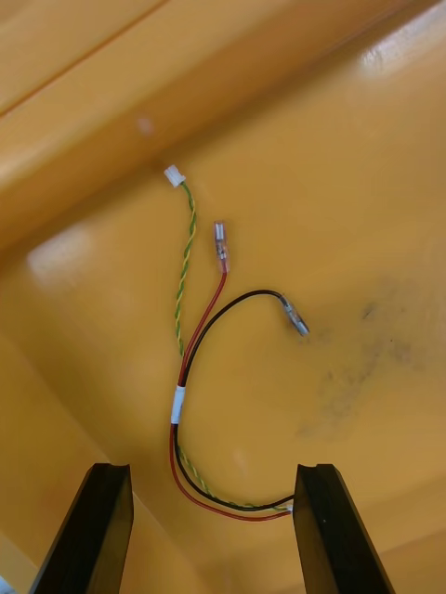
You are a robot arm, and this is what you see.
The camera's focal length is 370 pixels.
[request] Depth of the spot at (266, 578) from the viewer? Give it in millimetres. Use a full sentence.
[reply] As far as I can tell, the spot at (266, 578) is 231 mm from the camera.
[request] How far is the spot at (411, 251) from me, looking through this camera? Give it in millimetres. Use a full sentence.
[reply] The photo places the spot at (411, 251) at a depth of 167 mm.
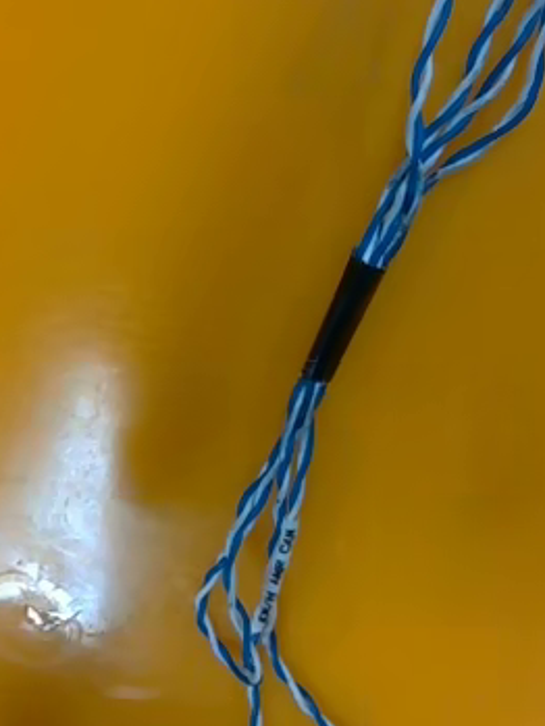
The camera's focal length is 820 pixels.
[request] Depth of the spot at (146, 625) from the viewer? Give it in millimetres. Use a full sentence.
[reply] As far as I can tell, the spot at (146, 625) is 149 mm from the camera.
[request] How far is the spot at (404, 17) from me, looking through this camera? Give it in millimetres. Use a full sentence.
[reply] The photo places the spot at (404, 17) at a depth of 118 mm.
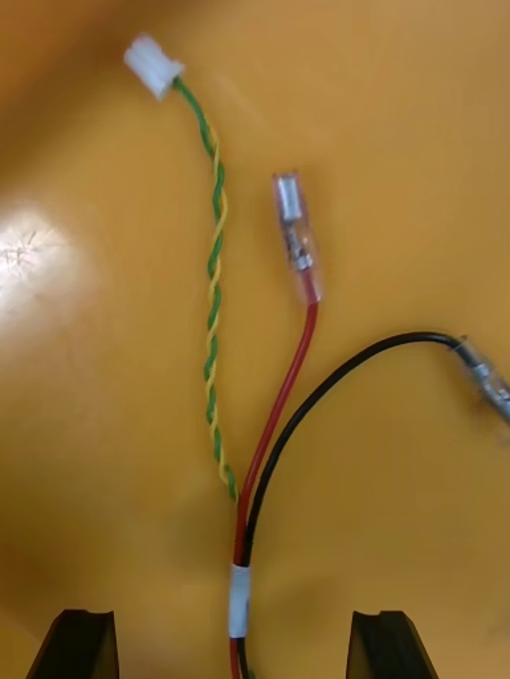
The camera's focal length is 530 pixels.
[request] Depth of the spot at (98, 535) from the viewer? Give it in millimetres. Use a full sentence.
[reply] As far as I can tell, the spot at (98, 535) is 119 mm from the camera.
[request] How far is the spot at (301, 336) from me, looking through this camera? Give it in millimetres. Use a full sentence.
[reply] The photo places the spot at (301, 336) at a depth of 103 mm.
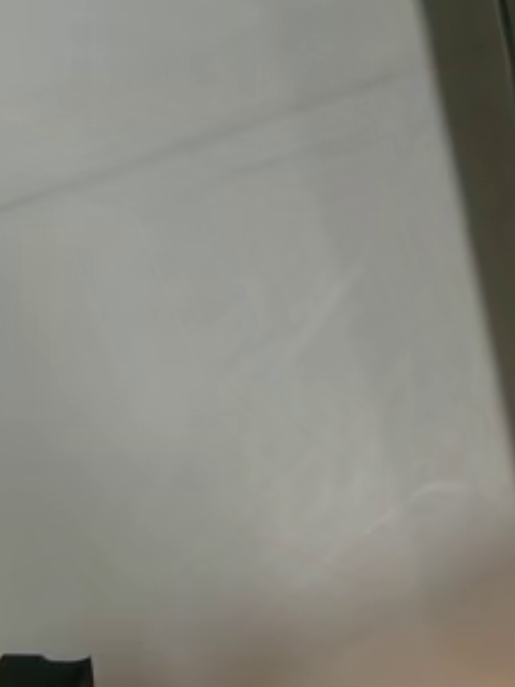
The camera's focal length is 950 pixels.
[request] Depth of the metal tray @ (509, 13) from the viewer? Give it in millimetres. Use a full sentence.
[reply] As far as I can tell, the metal tray @ (509, 13) is 184 mm from the camera.
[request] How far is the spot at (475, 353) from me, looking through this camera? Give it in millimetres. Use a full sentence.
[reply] The photo places the spot at (475, 353) at a depth of 253 mm.
